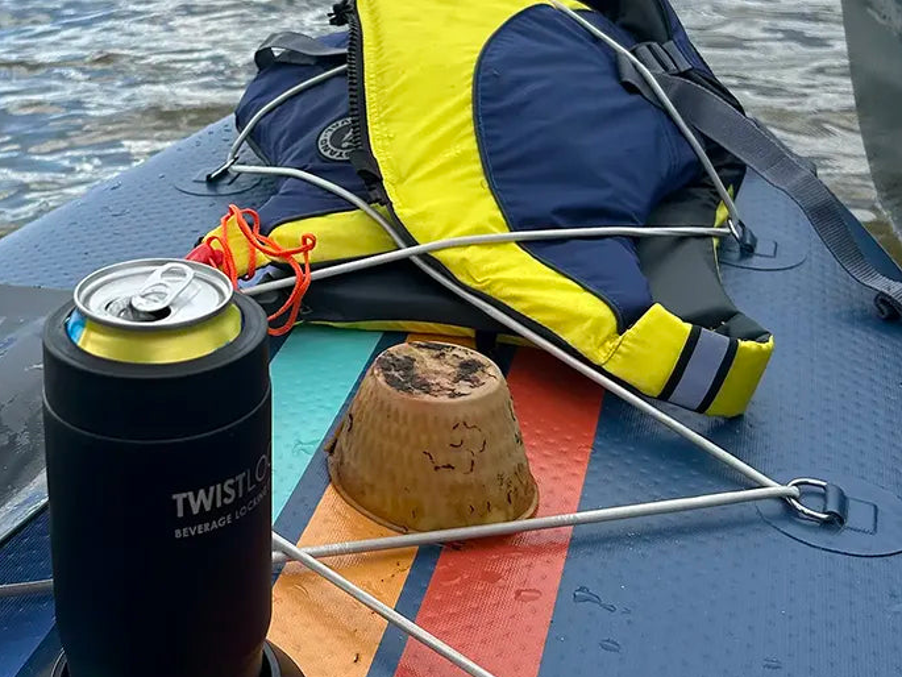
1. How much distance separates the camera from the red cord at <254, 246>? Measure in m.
0.899
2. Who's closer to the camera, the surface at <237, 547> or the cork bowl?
surface at <237, 547>
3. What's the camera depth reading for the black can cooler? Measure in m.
0.598
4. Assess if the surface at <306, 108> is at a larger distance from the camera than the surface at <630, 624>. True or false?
true
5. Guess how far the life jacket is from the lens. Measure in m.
0.935
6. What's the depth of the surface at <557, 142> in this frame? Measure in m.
0.955
